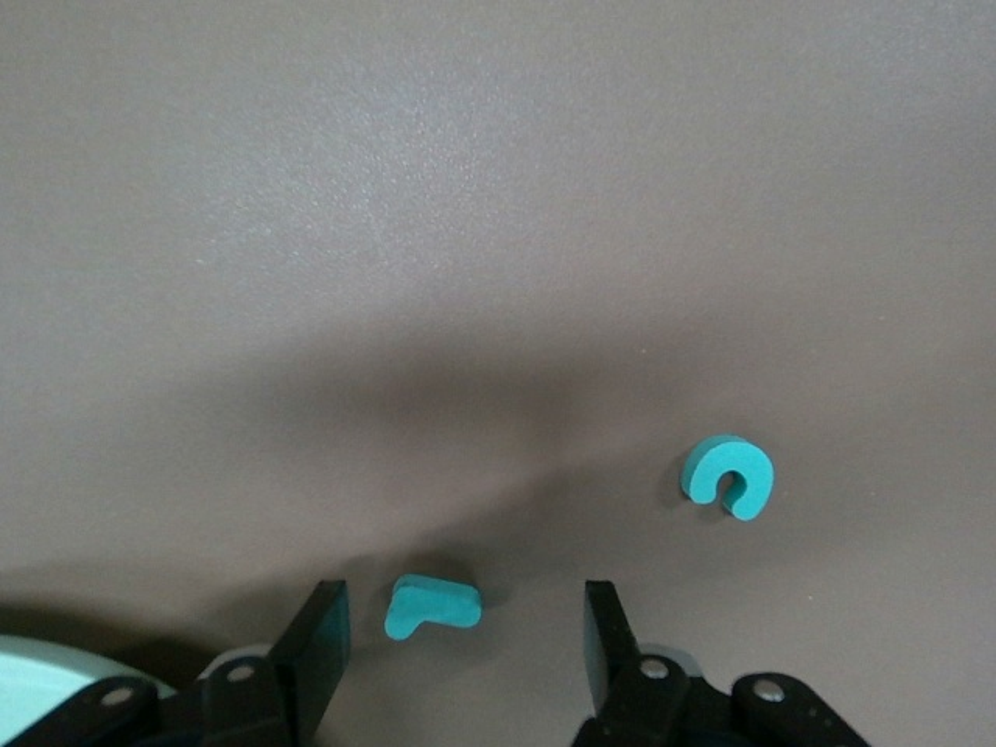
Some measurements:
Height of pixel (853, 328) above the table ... 0.0 centimetres
